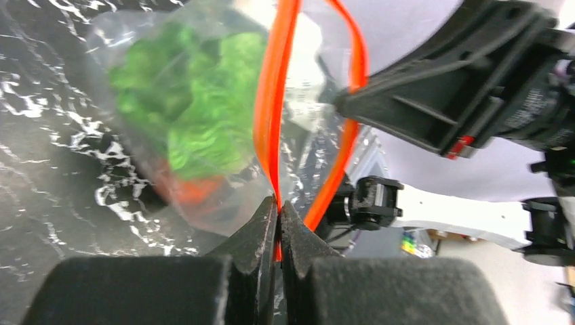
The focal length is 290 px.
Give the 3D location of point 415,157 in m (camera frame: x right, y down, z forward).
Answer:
(0.340, -0.020, 0.744)

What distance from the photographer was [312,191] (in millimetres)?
568

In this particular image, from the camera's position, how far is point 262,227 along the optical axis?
0.323 ft

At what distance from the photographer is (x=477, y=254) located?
2.419 meters

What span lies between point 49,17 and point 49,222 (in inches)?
8.68

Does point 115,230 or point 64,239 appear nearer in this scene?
point 64,239

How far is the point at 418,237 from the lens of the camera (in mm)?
840

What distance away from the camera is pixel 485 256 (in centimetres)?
236.7

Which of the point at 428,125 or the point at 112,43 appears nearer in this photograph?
the point at 428,125

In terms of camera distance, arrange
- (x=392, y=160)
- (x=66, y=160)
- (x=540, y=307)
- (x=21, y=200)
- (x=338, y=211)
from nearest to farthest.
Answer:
(x=21, y=200), (x=66, y=160), (x=338, y=211), (x=392, y=160), (x=540, y=307)

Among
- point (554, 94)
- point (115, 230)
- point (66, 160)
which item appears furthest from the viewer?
point (115, 230)

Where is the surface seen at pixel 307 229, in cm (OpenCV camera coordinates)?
(0.8, 2.1, 9.7)

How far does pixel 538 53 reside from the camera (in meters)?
0.175

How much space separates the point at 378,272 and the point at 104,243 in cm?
35.7

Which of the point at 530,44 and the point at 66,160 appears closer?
the point at 530,44

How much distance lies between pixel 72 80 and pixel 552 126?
1.472 feet

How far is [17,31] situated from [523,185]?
2.940ft

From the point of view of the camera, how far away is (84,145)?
31.8cm

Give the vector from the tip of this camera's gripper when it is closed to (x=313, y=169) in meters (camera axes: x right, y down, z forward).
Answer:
(0.064, -0.010, 0.430)

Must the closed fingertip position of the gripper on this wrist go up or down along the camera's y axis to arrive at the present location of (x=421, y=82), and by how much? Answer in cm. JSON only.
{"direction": "up", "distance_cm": 7.2}

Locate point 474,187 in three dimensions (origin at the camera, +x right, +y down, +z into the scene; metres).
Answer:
(0.466, 0.055, 0.705)

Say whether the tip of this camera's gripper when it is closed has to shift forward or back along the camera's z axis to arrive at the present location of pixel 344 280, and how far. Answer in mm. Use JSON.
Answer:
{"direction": "back", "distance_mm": 118}

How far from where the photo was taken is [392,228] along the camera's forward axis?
77.8 centimetres

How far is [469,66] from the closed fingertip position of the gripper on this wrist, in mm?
147

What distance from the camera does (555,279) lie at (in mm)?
2002

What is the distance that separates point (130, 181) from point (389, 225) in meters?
0.389

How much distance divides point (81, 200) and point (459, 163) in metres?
0.743
